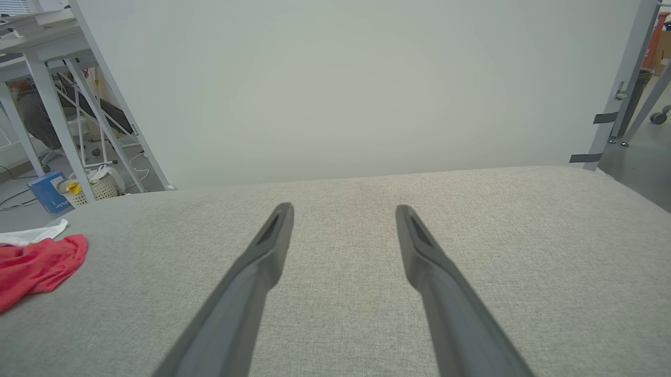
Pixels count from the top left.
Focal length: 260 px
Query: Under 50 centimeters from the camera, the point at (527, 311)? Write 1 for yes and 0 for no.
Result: 1
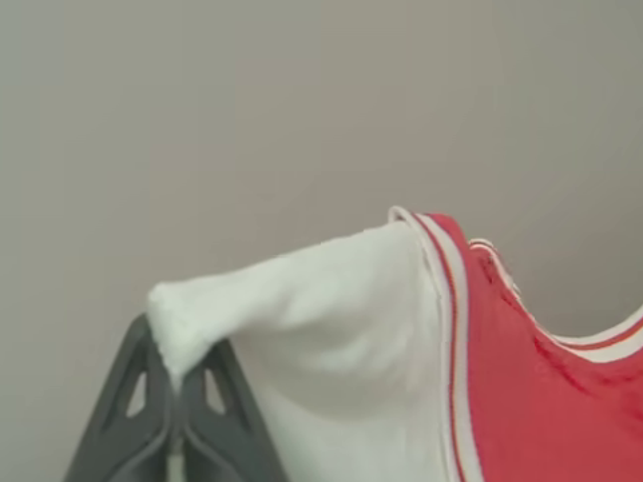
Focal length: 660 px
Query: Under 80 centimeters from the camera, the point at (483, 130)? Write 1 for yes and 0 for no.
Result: 1
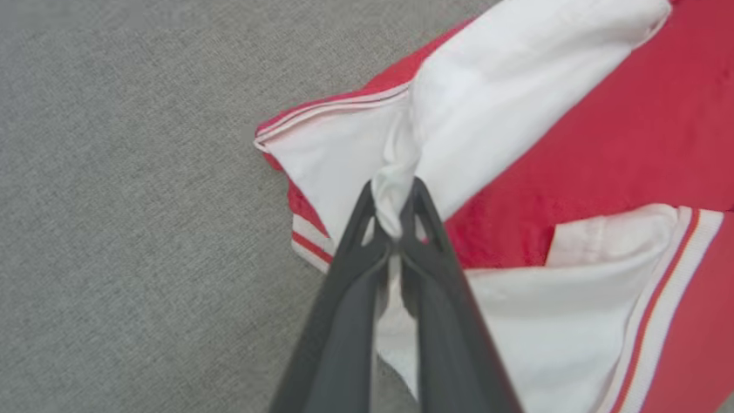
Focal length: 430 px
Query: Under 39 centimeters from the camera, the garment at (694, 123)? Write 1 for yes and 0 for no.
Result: 1
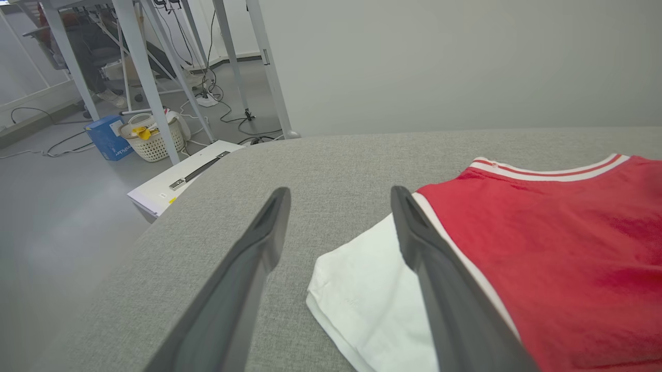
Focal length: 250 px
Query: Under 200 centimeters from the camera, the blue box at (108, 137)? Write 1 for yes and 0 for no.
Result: 1
